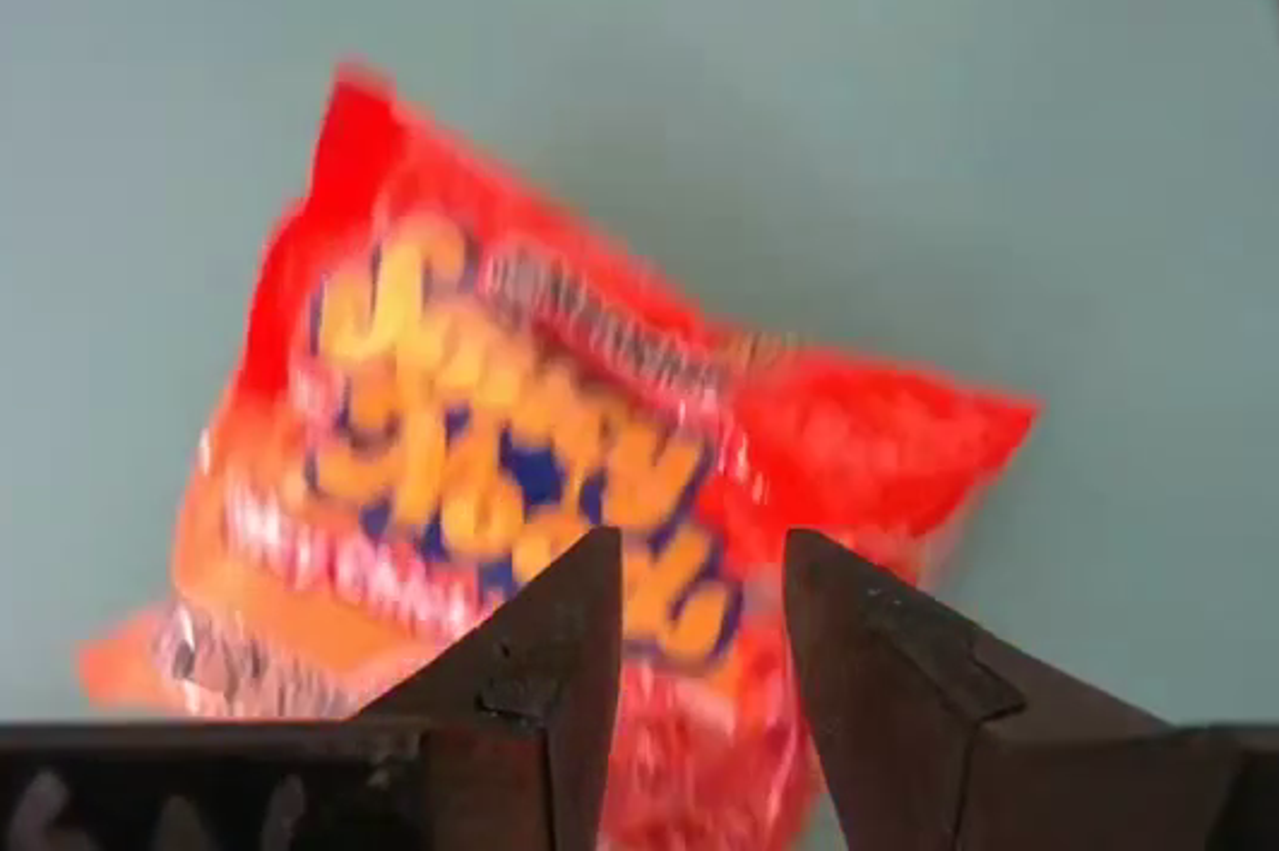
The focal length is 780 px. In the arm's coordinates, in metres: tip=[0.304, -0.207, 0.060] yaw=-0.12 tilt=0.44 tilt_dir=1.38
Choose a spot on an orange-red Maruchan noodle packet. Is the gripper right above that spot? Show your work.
Orange-red Maruchan noodle packet: pixel (508, 489)
Going straight down, the gripper lands at: (703, 560)
Gap right in the picture ≈ -0.027 m
Gap up in the picture ≈ 0.010 m
Picture right, in the arm's axes = (cos(yaw), sin(yaw)) = (cos(-0.12), sin(-0.12)) = (0.993, -0.120)
Picture up, in the arm's axes = (-sin(yaw), cos(yaw)) = (0.120, 0.993)
Move = gap right · picture right + gap up · picture up = -0.027 · (0.993, -0.120) + 0.010 · (0.120, 0.993) = (-0.026, 0.013) m
Goal = tip + move = (0.304, -0.207) + (-0.026, 0.013) = (0.278, -0.194) m
Distance to move = √((-0.026)² + 0.013²) = 0.029 m
Lined up (within 0.02 m)? 0.029 ≥ 0.02, so no
